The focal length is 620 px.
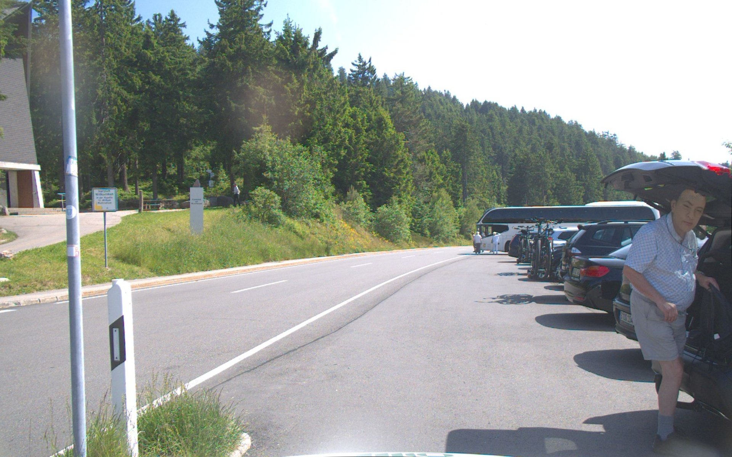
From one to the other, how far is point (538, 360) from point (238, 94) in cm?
5938

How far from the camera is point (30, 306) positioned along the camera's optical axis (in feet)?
45.1

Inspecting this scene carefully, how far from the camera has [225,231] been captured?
33.4m

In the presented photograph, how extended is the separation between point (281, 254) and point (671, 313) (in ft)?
109

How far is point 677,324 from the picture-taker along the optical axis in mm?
4180

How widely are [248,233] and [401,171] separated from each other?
40559mm

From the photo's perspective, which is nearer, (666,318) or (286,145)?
(666,318)

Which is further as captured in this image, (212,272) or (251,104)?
(251,104)

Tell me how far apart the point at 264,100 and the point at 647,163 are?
50.1 m

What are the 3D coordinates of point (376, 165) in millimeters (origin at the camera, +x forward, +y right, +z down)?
(74321, 503, -6846)

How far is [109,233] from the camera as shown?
2828cm

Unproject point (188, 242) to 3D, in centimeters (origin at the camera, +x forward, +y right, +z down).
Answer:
(2694, -805, 74)

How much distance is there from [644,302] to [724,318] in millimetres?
511

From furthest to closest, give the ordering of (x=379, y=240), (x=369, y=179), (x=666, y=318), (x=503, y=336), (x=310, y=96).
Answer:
1. (x=369, y=179)
2. (x=379, y=240)
3. (x=310, y=96)
4. (x=503, y=336)
5. (x=666, y=318)

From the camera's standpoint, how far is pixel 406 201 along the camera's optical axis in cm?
7356

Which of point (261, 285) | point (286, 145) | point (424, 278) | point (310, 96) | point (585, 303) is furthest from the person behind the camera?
point (310, 96)

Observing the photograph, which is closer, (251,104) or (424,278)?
(424,278)

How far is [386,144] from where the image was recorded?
7488 cm

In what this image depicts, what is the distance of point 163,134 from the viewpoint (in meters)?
60.1

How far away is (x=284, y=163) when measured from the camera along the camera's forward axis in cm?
4522

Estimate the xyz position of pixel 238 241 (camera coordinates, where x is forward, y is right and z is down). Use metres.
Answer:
(32.54, -7.07, 0.86)

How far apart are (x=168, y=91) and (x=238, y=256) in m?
34.2

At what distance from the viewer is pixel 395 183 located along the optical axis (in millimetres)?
74066
